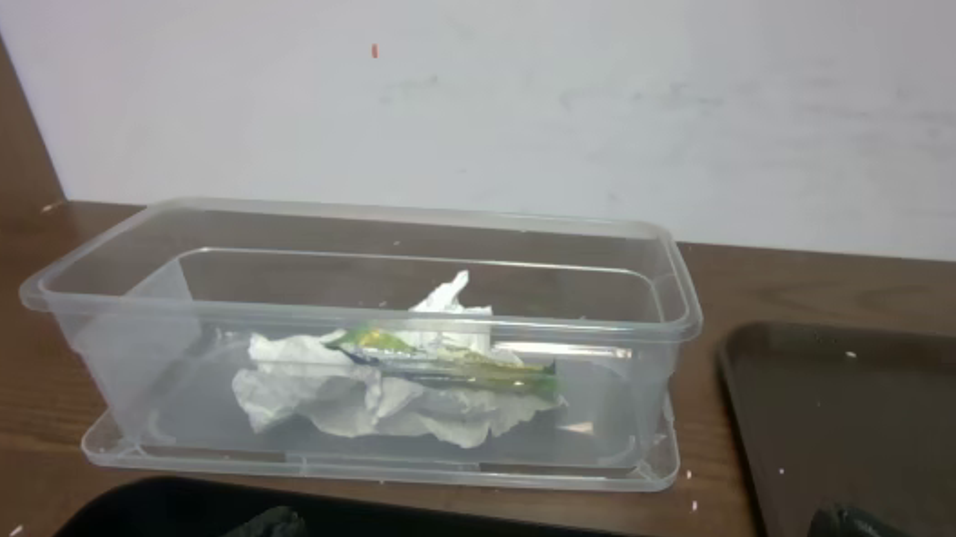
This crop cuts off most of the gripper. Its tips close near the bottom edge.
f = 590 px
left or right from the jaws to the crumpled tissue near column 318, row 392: left
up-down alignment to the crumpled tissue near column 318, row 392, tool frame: 8.8cm down
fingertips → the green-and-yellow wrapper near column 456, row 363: 19.5cm
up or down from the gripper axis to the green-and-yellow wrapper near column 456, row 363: down
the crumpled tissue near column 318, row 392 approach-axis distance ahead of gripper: 18.1cm
